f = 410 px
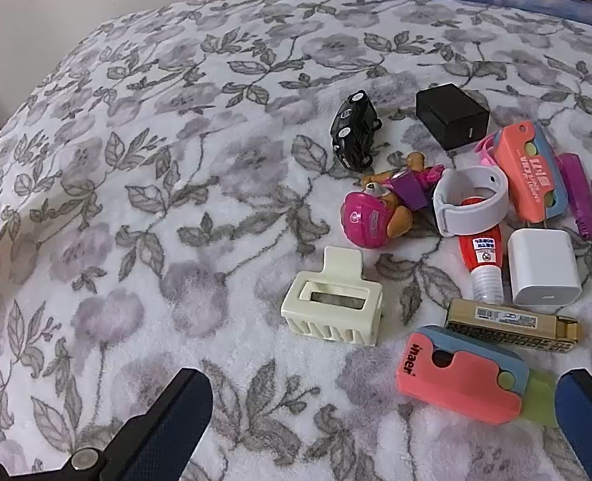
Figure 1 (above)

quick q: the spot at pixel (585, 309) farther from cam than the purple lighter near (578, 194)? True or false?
False.
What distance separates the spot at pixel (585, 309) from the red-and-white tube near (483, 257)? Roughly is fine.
Looks like 3 in.
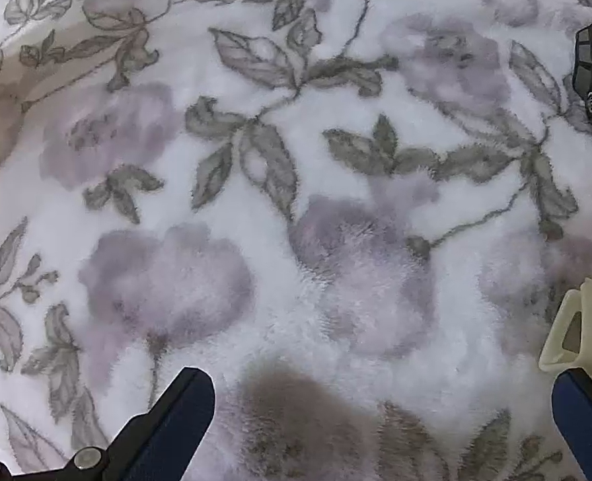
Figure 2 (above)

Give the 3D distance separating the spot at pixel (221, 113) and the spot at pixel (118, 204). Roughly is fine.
About 2 in apart.
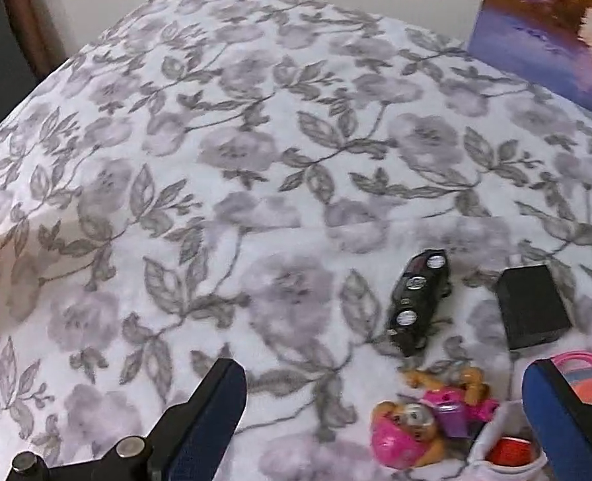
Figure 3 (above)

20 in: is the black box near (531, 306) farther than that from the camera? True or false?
False.
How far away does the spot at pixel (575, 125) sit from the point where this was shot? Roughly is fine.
The camera is 14 in from the spot at pixel (575, 125).
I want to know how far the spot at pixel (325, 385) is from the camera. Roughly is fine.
Looks like 10 in.
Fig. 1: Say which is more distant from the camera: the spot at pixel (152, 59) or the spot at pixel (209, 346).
It's the spot at pixel (152, 59).
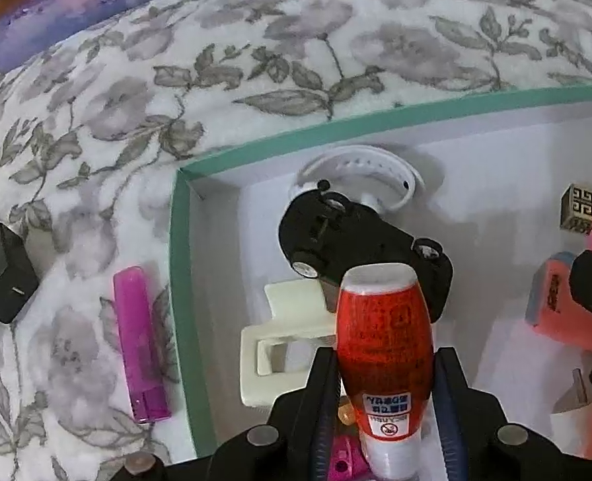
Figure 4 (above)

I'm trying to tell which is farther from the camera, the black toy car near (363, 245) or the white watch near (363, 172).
I'd go with the white watch.
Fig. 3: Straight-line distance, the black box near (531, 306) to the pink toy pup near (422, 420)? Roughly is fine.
About 4 in apart.
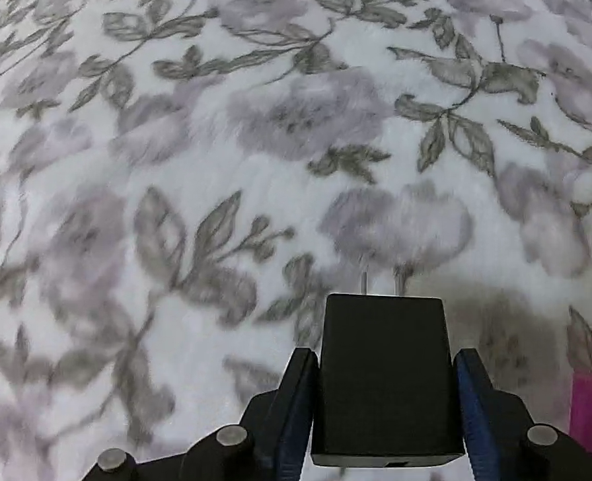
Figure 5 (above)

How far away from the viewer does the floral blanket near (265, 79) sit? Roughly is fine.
Depth: 8 in.
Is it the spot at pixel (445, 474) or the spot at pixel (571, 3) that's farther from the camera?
The spot at pixel (571, 3) lies farther out.
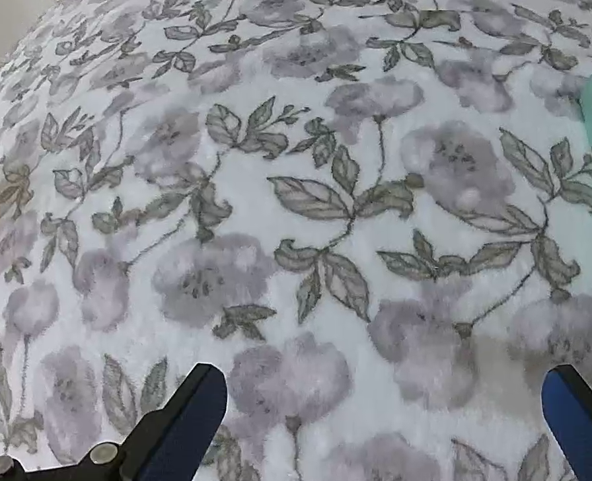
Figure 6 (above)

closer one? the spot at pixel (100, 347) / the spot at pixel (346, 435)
The spot at pixel (346, 435).
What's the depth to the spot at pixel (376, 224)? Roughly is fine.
It's about 9 in away.
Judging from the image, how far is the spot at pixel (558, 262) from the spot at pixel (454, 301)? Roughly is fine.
Best guess: 3 in.
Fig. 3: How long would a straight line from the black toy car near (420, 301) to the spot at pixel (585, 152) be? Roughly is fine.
Best guess: 10 in.
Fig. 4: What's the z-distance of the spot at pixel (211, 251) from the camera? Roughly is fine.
That's 8 in.
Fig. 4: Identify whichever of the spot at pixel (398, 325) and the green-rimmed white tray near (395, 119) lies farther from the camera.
That would be the green-rimmed white tray near (395, 119).
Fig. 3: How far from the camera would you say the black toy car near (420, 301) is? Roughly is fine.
9 in, roughly.
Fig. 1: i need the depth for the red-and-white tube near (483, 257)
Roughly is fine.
9 in from the camera.
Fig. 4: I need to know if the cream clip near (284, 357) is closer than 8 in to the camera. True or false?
True.
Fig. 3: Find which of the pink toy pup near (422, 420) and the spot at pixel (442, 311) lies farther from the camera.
Probably the spot at pixel (442, 311).
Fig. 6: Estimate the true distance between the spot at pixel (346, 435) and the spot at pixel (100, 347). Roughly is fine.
Best guess: 6 in.
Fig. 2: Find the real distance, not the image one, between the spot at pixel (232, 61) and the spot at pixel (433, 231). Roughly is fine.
I get 5 in.
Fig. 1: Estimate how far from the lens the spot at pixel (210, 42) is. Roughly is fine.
I'd say 19 in.
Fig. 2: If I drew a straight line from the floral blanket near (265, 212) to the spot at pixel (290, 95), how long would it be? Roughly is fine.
About 2 in apart.
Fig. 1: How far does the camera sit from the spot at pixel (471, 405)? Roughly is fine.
About 7 in.
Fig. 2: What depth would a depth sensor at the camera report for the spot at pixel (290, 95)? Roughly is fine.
It's about 7 in away.
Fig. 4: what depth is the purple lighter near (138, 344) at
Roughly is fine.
8 in.
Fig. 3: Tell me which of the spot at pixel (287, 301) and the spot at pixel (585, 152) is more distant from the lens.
The spot at pixel (585, 152) is further.
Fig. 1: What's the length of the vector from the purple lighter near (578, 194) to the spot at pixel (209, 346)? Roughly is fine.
Just about 11 in.
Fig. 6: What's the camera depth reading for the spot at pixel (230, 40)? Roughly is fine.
Approximately 14 in.
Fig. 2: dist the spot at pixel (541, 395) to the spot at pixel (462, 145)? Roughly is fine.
Just about 4 in.
